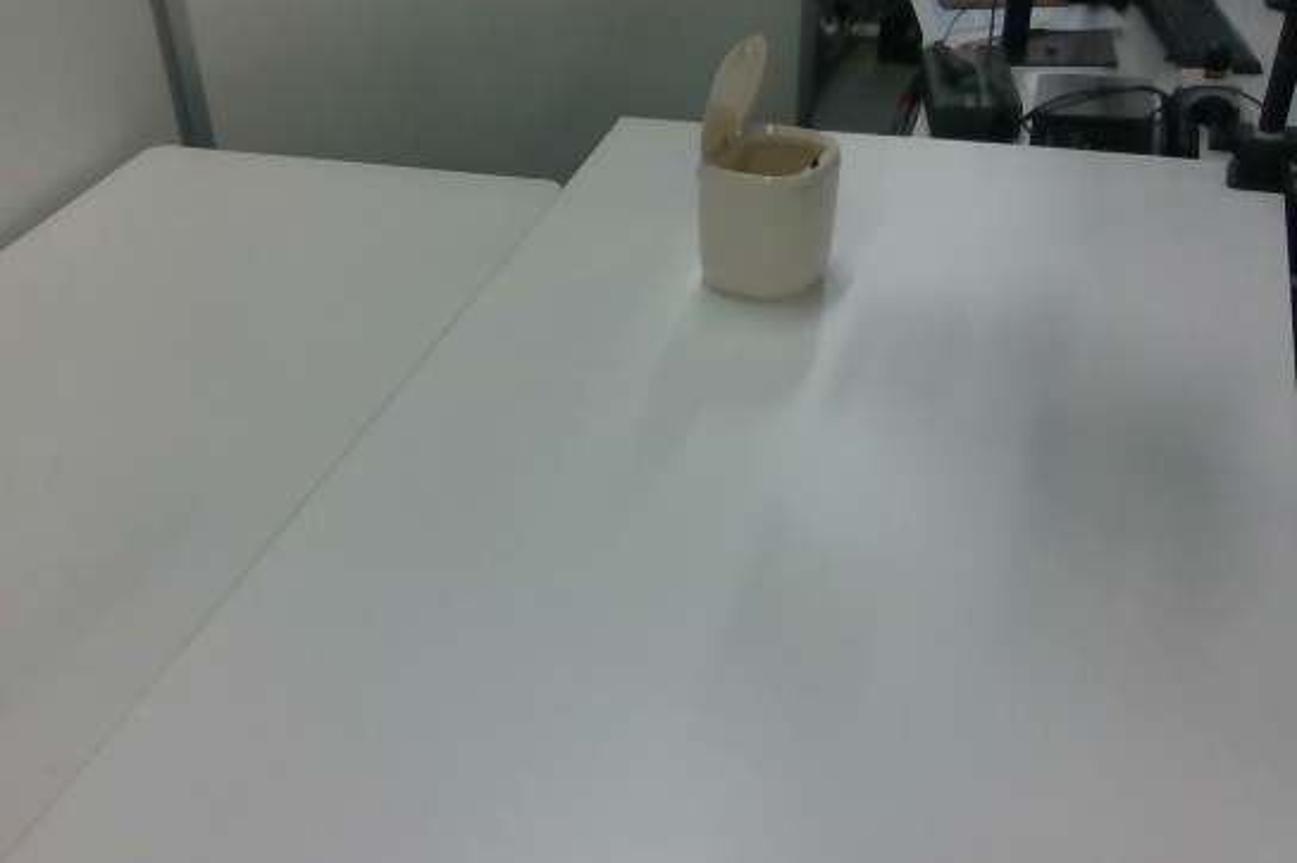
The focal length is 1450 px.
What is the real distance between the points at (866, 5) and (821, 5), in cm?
5.8
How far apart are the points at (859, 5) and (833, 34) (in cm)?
4.8
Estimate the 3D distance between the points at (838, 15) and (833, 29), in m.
0.019
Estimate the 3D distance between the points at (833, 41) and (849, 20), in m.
0.028
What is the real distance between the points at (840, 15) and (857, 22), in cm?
2.3
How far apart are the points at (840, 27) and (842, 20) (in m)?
0.009
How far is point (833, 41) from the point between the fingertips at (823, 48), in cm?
2.5
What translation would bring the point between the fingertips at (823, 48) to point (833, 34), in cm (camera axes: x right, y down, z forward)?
0.3, -0.4, -2.8
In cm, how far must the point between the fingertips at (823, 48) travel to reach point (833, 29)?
3.6
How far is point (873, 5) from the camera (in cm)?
128.6
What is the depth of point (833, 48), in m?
1.342
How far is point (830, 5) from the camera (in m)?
1.266
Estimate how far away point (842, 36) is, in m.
1.327
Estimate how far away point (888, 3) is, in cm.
130.4
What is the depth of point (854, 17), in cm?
130.8
